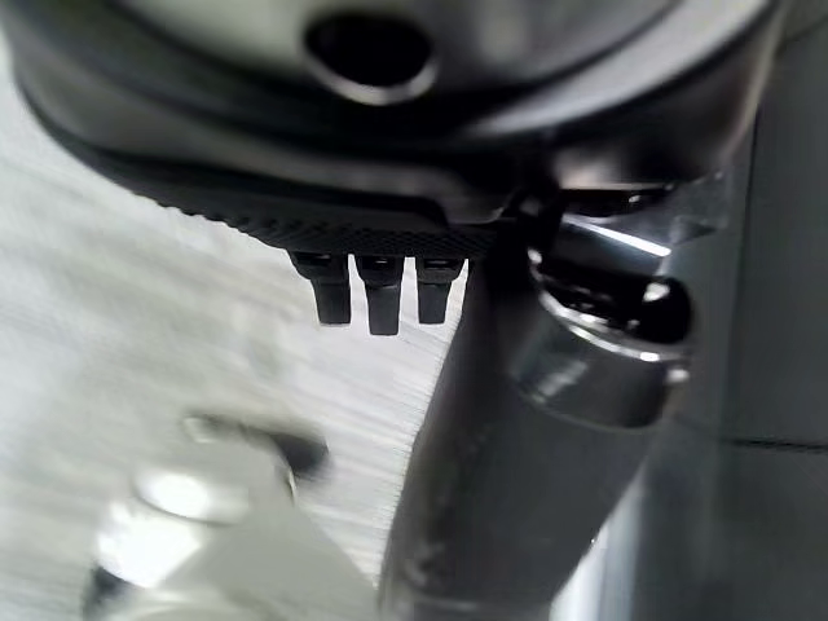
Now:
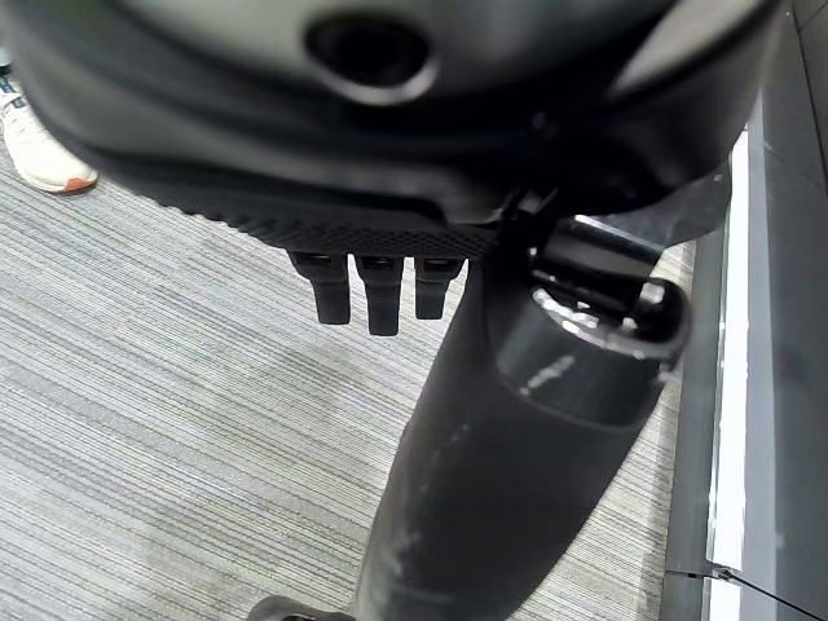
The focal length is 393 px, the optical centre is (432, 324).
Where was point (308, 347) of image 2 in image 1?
hidden
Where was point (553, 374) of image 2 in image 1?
moved
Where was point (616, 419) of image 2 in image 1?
on the gripper
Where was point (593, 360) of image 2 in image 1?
on the gripper
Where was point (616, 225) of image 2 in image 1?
moved
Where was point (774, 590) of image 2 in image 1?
hidden
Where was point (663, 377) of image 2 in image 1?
on the gripper
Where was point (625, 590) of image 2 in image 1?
hidden
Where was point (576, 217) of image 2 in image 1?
on the gripper
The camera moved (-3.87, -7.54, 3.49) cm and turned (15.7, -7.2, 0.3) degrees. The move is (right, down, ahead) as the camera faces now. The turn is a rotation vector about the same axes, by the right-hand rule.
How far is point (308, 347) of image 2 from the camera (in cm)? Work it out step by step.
Same point in image 1: hidden, so can't triangulate
Estimated depth ~ 65.4 cm
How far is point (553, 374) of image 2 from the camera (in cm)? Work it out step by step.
Same point in image 1: it moved, so can't triangulate
Estimated depth ~ 6.4 cm
